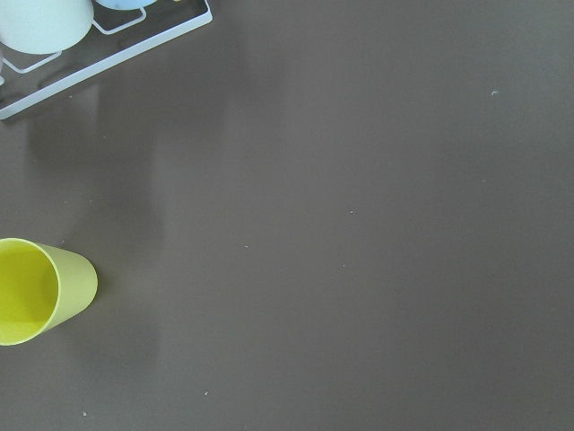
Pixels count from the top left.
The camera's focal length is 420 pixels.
Q: Say the depth of the spot at pixel <128, 317>. In meters, please. Roughly is fine.
A: 0.38 metres
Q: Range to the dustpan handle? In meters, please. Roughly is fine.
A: not visible
Q: is the spot at pixel <533, 43> further away than 0.3 metres from cam
(yes/no)
A: yes
Q: How far into the scene is the yellow cup, counting from the camera? In meters, please. Roughly is fine.
A: 0.37 metres
